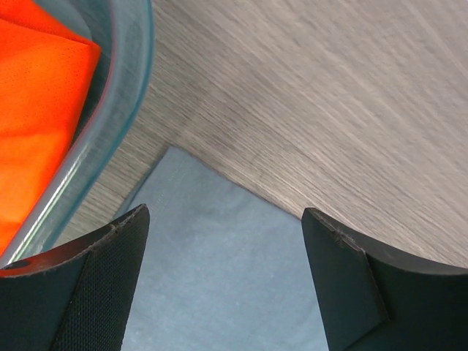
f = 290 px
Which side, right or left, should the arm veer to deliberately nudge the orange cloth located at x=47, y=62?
left

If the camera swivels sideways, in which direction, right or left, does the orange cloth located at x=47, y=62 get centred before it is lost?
left

